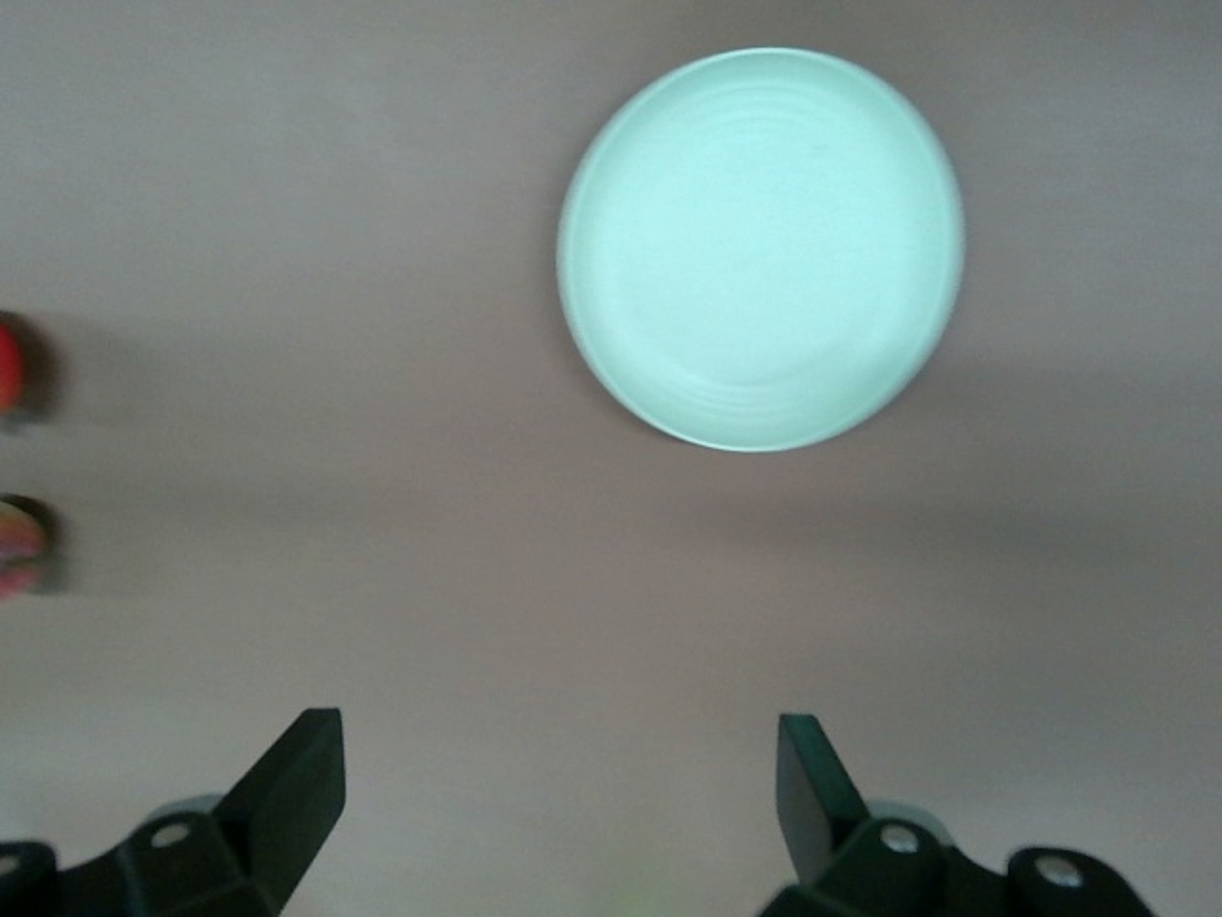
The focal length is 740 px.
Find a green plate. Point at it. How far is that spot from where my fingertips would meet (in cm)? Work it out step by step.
Where the fingertips would meet: pixel (567, 730), depth: about 16.4 cm
Green plate: pixel (760, 247), depth: about 44.0 cm
Forward = object depth - fingertip depth = 44.0 - 16.4 = 27.6 cm
Right of the fingertips: about 9.7 cm
Down from the fingertips: about -18.8 cm
Distance = sqrt(forward^2 + right^2 + down^2) = sqrt(27.6^2 + 9.7^2 + (-18.8)^2) = 34.8 cm
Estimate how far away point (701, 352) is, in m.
0.461
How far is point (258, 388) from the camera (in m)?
0.498
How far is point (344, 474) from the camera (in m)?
0.512
